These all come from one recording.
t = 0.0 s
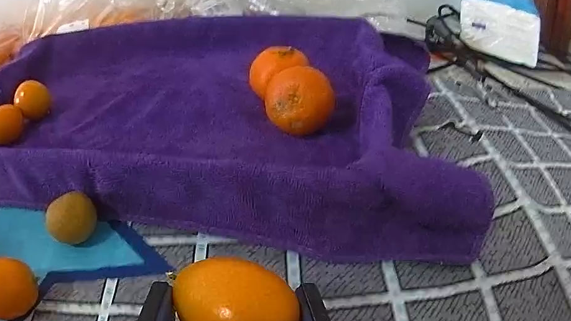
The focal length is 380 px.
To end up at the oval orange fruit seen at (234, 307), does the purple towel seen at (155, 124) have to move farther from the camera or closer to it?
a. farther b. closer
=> b.
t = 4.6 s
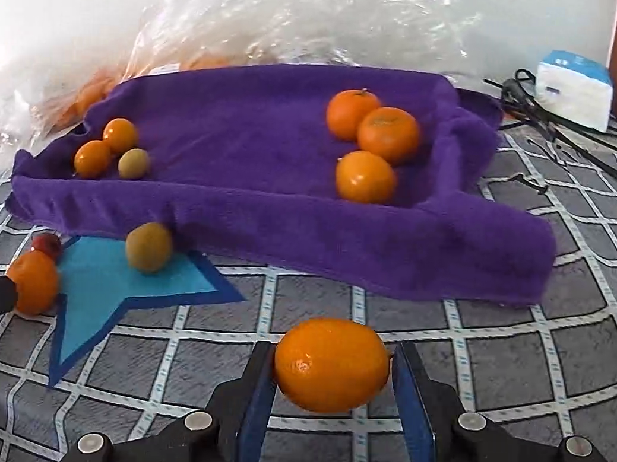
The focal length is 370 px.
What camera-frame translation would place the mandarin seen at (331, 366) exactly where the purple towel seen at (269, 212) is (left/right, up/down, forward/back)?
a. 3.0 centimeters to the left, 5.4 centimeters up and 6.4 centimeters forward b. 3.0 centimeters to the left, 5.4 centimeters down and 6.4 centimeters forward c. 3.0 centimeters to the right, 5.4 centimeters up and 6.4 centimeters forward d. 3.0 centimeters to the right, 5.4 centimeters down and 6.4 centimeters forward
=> a.
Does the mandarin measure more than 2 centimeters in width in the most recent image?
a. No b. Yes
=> b.
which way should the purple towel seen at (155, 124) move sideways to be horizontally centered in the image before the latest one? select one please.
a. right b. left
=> a.
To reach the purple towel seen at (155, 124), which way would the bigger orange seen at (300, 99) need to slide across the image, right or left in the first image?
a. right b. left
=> b.
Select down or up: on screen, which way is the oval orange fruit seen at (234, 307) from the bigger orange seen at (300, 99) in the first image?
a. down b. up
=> a.
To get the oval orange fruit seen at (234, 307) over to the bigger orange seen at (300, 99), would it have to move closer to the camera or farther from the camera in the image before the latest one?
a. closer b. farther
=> b.
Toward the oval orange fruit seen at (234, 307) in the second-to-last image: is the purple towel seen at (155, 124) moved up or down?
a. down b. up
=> a.
